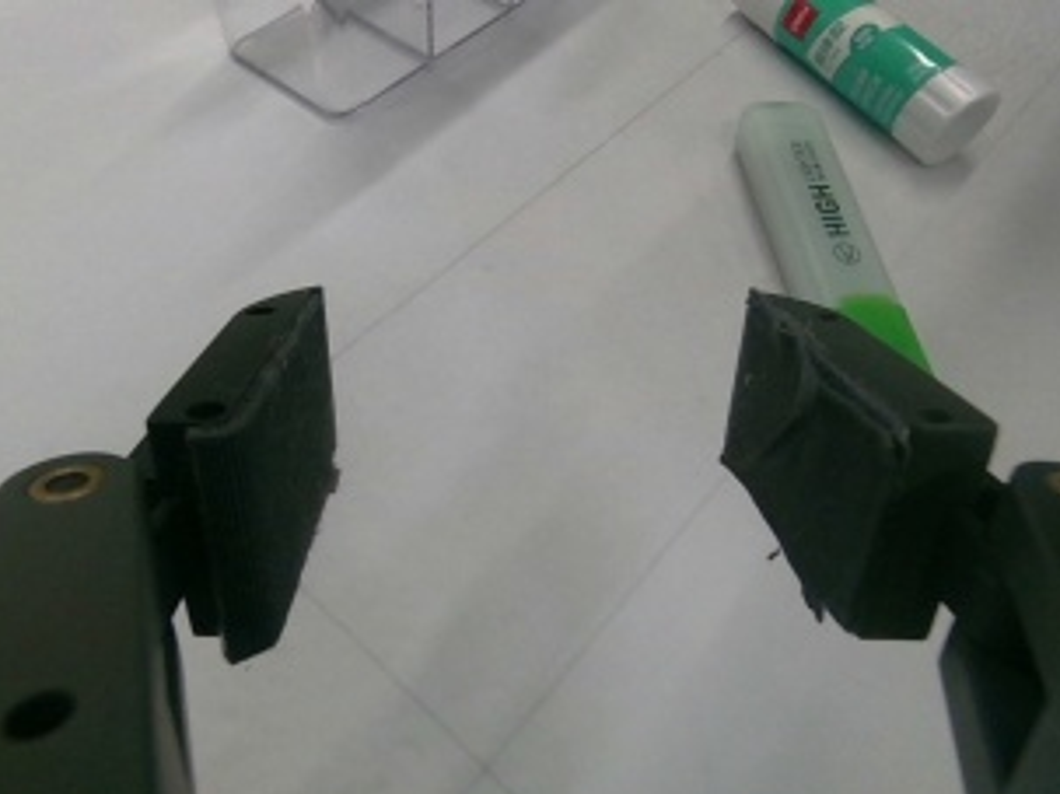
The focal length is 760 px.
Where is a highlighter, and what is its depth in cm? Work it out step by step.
Location: (823, 225)
Opposite edges: (778, 267), (867, 227)
Size in the image = √((867 - 778)² + (267 - 227)²) = 98 px
True size ≈ 2.5 cm
Distance from the camera = focal length × true size / size in the image = 760 × 2.5 / 98 = 19.4 cm
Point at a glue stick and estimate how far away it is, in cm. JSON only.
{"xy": [865, 54], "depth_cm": 23.2}
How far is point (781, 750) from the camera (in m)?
0.147
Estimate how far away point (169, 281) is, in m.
0.206
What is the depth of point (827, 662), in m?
0.156
